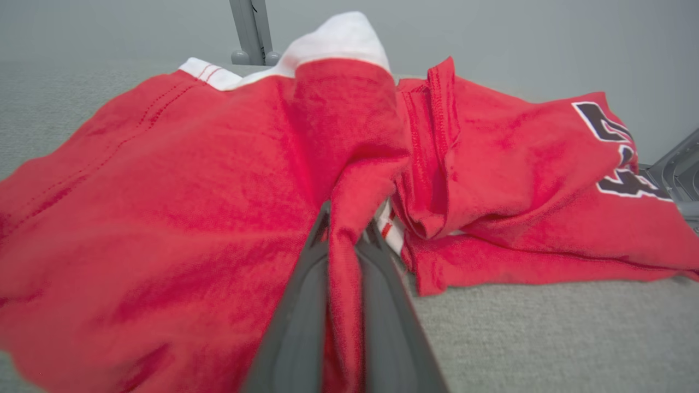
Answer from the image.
what is distance between point (x=452, y=166) and point (x=588, y=171)
(in inches)
=> 3.5 in
How much distance lies between point (x=562, y=285) and point (x=555, y=272), point to point? (in inches)
=> 0.4 in
Distance from point (x=545, y=198) to point (x=282, y=34)? (in inches)
=> 20.9 in
depth from camera for point (x=452, y=166)
(in inches)
=> 5.4 in
For this image, is point (x=564, y=24) less than 9 in away from the camera? True or false?
=> False
What's the depth of point (x=562, y=285) in this frame? (in inches)
=> 5.7 in
